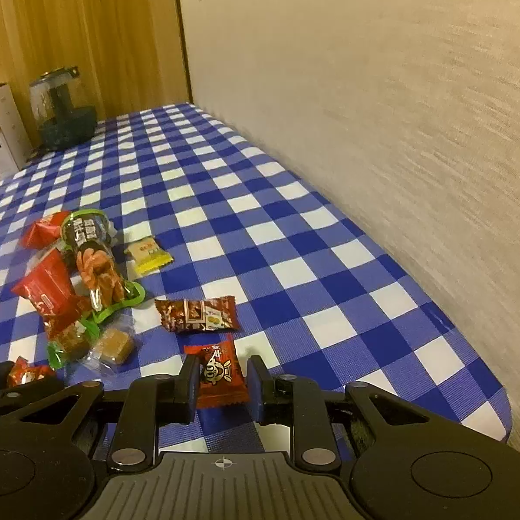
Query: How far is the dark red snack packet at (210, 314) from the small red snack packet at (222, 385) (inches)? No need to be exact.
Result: 3 inches
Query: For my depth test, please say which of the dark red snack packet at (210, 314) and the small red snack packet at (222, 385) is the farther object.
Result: The dark red snack packet
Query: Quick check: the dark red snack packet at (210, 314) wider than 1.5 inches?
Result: No
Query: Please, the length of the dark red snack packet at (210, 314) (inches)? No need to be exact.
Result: 2 inches
